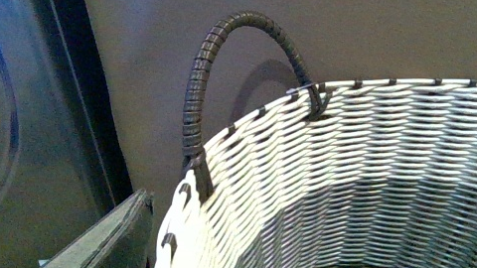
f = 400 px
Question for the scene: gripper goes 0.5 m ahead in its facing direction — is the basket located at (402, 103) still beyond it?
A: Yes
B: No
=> B
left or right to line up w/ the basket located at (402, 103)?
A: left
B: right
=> B
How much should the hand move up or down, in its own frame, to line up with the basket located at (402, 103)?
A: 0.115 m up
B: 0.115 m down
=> B
